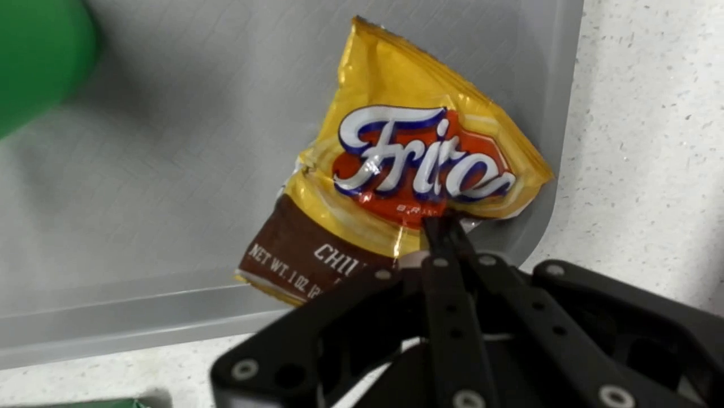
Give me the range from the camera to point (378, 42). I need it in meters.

0.149m

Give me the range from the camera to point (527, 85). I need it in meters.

0.194m

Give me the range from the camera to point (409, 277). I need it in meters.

0.121m

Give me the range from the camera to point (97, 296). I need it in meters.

0.209m

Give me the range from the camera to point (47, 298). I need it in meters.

0.205m

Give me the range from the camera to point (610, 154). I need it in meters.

0.224m

